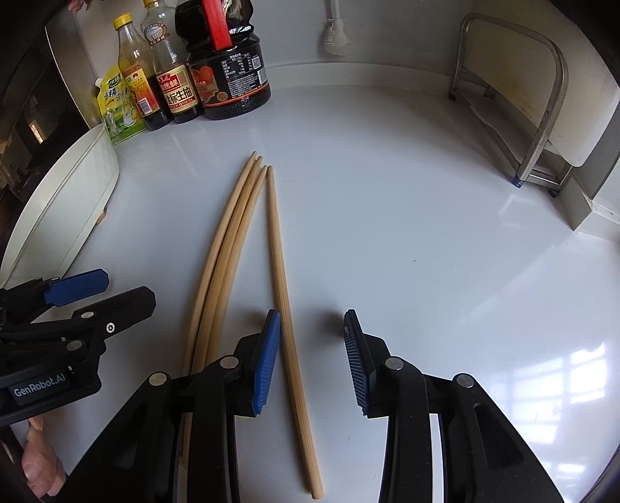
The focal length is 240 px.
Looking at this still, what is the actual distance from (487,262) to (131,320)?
0.227 meters

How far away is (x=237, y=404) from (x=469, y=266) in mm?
156

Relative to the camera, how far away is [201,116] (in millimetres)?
292

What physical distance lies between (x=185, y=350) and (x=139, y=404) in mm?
76

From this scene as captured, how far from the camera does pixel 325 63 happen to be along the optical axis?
26.5 centimetres

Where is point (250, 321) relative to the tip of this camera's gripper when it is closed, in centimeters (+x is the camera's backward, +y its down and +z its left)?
(-0.5, -0.3, 3.7)

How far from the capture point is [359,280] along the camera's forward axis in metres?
0.140

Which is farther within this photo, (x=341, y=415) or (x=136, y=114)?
(x=136, y=114)

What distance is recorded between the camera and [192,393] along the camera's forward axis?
0.216 feet

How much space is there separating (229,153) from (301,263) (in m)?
0.157

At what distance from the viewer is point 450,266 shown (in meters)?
0.139

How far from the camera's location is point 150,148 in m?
0.271

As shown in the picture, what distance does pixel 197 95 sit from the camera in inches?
10.36

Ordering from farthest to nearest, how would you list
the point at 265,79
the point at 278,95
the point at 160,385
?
the point at 278,95
the point at 265,79
the point at 160,385

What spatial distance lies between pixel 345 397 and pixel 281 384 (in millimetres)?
34

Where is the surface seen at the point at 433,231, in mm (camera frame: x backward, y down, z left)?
(-153, -23, -86)

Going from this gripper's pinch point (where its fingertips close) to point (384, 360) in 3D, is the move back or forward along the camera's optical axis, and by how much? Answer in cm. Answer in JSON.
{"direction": "back", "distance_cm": 4.8}

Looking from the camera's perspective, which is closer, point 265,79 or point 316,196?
point 316,196

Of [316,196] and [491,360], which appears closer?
[491,360]

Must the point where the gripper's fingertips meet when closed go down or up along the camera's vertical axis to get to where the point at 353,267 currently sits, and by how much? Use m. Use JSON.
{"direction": "up", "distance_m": 0.034}

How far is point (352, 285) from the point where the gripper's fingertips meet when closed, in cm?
3.4

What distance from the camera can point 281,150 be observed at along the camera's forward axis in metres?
0.211

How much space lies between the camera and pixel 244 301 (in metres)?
0.140

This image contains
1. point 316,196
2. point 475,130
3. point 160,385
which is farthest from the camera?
point 475,130

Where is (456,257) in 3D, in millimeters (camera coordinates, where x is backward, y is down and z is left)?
(-141, -4, -98)

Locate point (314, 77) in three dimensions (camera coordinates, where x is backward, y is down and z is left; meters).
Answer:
(-0.288, -0.290, -0.004)

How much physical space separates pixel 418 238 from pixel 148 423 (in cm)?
17.2
